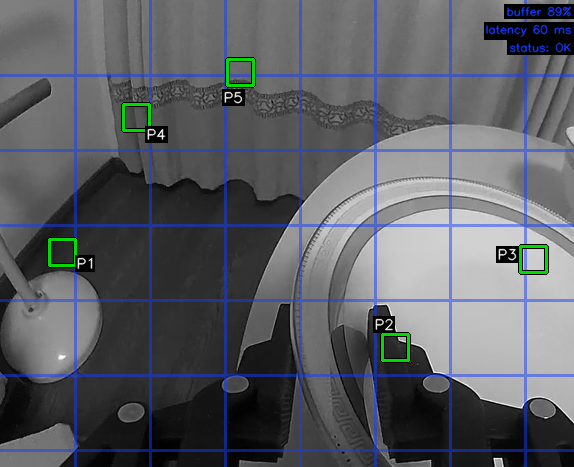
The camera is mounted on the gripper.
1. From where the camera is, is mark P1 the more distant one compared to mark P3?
yep
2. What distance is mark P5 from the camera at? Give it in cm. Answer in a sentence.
Its depth is about 97.7 centimeters.
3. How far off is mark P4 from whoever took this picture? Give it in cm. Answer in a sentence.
It's about 110.6 centimeters away.
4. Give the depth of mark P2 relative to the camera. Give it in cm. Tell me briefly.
Approximately 9.4 centimeters.
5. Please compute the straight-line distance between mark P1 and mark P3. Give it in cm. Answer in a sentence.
The distance is about 141.7 centimeters.
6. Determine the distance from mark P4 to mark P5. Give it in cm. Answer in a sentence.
It's about 41.0 centimeters.
